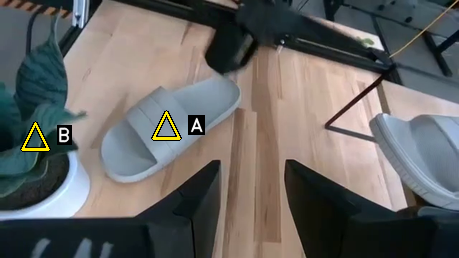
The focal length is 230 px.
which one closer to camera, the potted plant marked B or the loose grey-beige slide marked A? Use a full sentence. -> Between the potted plant marked B and the loose grey-beige slide marked A, the lens is nearest to the potted plant.
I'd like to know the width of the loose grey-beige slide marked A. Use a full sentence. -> Width-wise, the loose grey-beige slide marked A comes in at 10.0 cm.
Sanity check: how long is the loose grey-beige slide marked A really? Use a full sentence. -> The estimate for the length of the loose grey-beige slide marked A is 25.1 cm.
